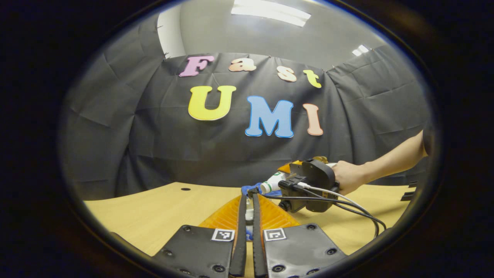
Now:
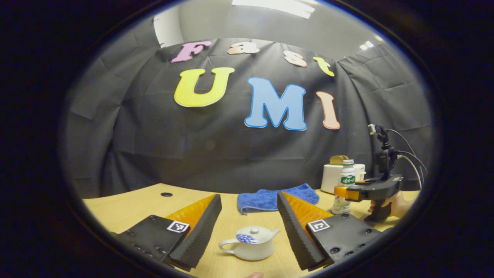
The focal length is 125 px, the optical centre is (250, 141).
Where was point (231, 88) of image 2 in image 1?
[234, 104]
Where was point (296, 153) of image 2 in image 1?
[285, 155]
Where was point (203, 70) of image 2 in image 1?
[211, 87]
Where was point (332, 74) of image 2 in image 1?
[320, 85]
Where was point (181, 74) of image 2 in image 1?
[191, 90]
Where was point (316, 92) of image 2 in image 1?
[303, 105]
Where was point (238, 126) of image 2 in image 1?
[240, 135]
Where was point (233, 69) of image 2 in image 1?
[235, 88]
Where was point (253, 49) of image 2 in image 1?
[251, 66]
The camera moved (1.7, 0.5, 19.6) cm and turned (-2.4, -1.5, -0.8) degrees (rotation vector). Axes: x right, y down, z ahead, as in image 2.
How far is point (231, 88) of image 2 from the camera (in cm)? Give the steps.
Same point in image 1: (234, 104)
Lens distortion: too large to triangulate
Estimated depth ≈ 60.8 cm
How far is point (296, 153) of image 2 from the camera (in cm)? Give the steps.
Same point in image 1: (285, 155)
Lens distortion: small
Corrected for the turn = (285, 155) rotated by (2.4, 1.5, 0.8) degrees = (288, 150)
Shift in x = 288 − 296 = -8 px, too small to triangulate
Estimated depth ≈ 61.5 cm
